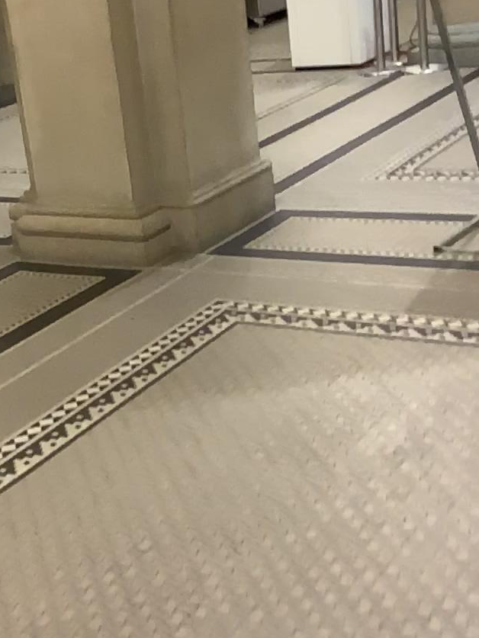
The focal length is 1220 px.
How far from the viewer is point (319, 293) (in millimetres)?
4577

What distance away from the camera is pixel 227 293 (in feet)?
15.3

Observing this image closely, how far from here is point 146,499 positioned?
3207mm

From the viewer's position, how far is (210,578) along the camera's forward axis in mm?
2820

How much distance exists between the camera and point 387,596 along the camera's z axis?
2.69 meters

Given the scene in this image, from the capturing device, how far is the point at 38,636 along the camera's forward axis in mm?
2656

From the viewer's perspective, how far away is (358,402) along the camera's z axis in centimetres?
366
